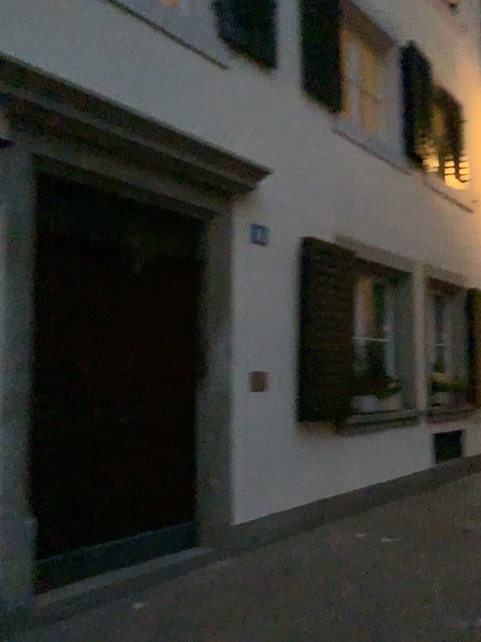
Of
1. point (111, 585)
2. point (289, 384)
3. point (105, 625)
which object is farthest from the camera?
point (289, 384)

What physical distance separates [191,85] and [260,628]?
3.37 metres

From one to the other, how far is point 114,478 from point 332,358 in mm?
2015

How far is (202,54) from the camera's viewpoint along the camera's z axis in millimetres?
4257

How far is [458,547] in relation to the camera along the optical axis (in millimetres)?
4572

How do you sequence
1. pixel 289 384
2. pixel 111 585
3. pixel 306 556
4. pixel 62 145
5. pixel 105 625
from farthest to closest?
pixel 289 384, pixel 306 556, pixel 111 585, pixel 62 145, pixel 105 625

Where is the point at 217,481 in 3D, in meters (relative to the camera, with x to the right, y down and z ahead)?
(-0.16, 1.11, 4.22)

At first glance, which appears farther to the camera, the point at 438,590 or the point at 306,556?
the point at 306,556

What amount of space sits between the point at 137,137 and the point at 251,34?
1.64 meters

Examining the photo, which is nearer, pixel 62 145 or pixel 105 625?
pixel 105 625

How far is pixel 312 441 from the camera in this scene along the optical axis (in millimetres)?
4960

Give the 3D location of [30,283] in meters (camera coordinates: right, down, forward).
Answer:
(-1.12, -0.20, 3.25)

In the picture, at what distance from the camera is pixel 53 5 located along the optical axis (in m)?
3.31

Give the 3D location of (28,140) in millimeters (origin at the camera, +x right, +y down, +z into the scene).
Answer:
(-1096, -932, 3137)

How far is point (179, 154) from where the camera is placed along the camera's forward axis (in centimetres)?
387

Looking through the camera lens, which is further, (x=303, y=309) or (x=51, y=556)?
(x=303, y=309)

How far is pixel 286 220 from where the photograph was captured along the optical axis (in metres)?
4.75

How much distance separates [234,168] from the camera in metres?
4.30

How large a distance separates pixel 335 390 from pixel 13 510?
8.82ft

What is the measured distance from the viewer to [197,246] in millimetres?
4330

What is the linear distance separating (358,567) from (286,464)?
37.3 inches

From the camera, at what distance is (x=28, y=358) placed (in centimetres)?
319

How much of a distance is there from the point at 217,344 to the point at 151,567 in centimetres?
152
